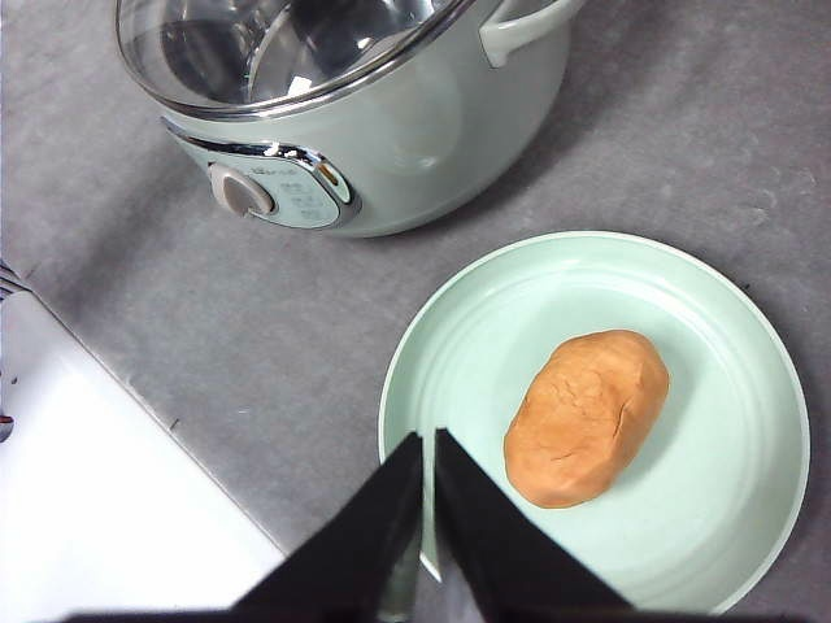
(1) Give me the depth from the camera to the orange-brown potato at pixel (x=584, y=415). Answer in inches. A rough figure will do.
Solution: 10 in.
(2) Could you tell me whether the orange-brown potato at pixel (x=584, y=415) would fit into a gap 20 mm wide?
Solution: No.
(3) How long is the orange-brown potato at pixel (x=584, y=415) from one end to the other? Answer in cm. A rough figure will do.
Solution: About 9 cm, I think.
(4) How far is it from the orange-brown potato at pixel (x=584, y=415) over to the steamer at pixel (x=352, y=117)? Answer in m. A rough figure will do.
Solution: About 0.17 m, straight-line.
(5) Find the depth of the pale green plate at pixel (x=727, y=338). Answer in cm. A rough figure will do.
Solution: The depth is 29 cm.
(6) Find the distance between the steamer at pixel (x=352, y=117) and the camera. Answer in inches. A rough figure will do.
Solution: Its depth is about 11 in.
